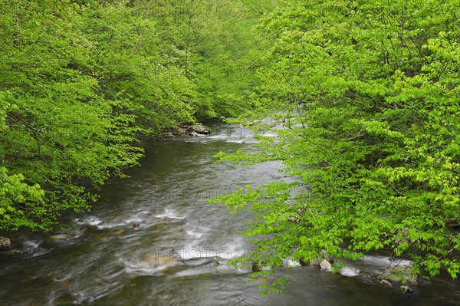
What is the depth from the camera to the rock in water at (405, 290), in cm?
771.9
